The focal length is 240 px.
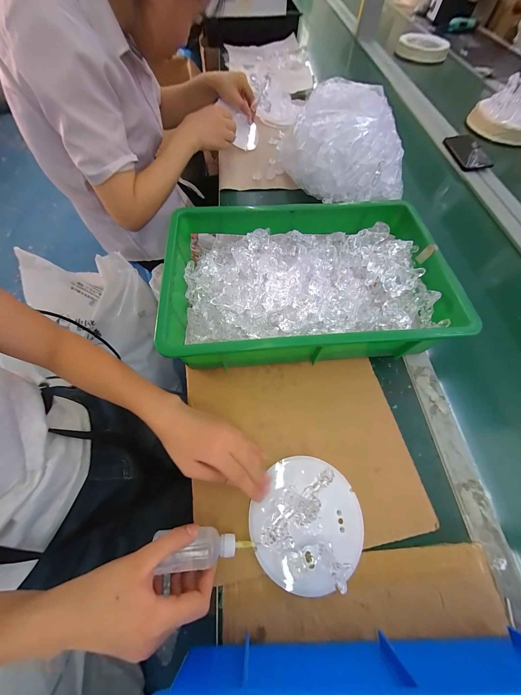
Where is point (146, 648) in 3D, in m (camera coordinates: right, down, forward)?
(-0.091, 0.239, 0.187)

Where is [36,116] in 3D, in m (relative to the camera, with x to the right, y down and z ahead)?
(-0.393, -0.406, 0.414)

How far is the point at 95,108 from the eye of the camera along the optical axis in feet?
1.291

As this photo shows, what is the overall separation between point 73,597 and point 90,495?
198mm

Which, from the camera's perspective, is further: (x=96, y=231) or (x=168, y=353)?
(x=96, y=231)

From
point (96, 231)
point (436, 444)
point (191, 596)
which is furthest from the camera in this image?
point (96, 231)

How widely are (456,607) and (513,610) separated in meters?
0.066

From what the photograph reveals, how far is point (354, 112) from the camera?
0.465m

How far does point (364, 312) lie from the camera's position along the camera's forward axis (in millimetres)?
354

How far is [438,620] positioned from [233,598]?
0.215 m

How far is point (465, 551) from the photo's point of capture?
0.271m

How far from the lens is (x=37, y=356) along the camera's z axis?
0.296 m

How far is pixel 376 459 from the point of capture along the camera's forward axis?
0.314 m

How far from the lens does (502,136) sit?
2.200 ft

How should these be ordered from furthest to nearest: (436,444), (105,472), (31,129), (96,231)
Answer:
(96,231) > (31,129) > (105,472) > (436,444)

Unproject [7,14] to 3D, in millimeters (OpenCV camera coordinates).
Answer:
(-355, -465, 330)

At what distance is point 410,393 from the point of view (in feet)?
1.166

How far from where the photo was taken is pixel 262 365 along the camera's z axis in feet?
1.213

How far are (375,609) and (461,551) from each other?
4.74 inches

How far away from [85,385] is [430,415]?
0.486 metres

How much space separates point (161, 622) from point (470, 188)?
3.299ft

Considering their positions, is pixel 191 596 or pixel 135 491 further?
pixel 135 491
